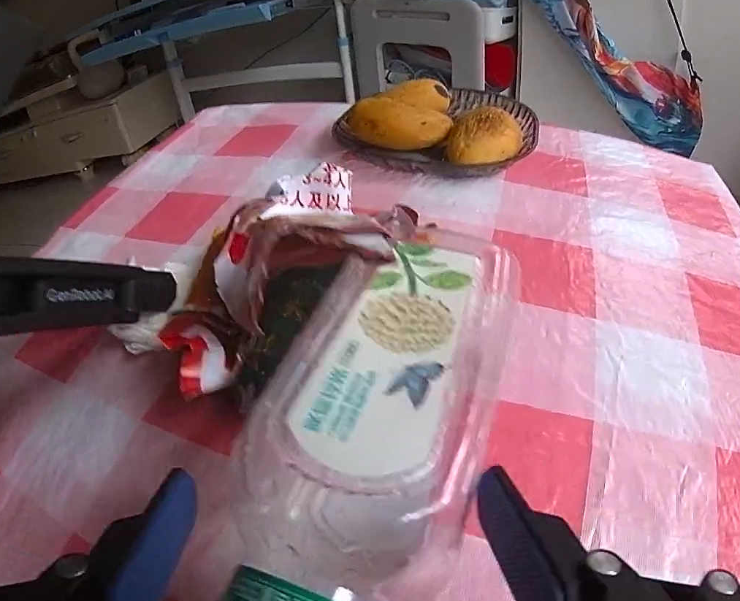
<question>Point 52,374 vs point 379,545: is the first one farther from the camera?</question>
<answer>yes</answer>
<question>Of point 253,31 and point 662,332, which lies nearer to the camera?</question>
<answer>point 662,332</answer>
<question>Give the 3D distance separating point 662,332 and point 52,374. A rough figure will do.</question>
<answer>30 centimeters</answer>
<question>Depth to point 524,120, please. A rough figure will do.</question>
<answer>30 centimeters</answer>
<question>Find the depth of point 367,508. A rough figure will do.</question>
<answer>9 centimeters</answer>
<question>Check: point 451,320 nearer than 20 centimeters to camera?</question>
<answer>yes</answer>
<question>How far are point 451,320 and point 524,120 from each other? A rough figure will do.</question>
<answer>25 centimeters</answer>
